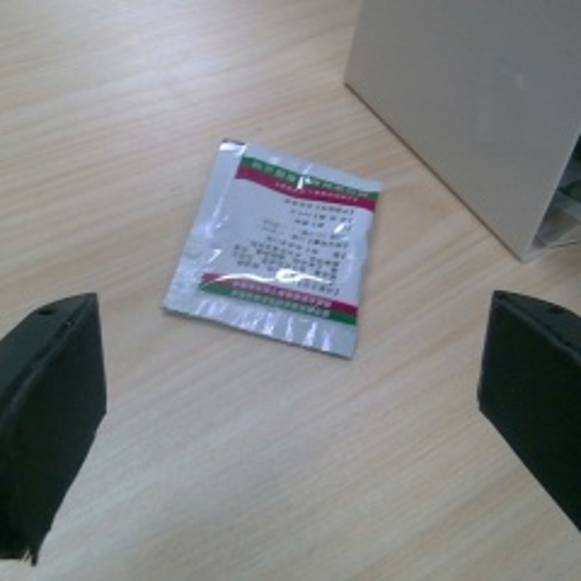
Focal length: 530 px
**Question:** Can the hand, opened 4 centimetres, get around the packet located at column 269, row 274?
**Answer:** nope

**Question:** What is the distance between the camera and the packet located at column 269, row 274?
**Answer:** 196 millimetres

